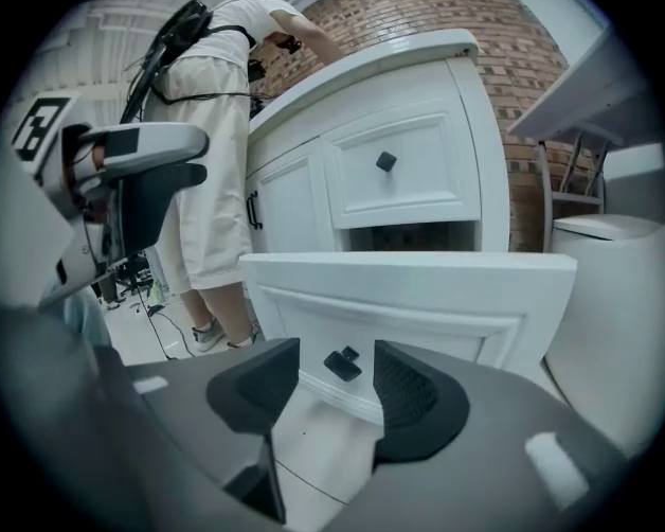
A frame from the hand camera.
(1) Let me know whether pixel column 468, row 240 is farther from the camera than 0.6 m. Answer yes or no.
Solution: No
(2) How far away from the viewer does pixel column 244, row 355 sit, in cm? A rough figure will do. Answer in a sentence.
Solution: In this image, the depth of pixel column 244, row 355 is roughly 8 cm.
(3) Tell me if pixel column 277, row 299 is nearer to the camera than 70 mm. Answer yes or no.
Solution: No
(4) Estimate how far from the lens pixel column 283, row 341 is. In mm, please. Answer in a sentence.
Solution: The camera sees pixel column 283, row 341 at a depth of 100 mm.
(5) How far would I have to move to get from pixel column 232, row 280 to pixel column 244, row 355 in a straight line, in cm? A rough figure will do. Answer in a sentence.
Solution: The 3D distance between pixel column 232, row 280 and pixel column 244, row 355 comes to 33 cm.
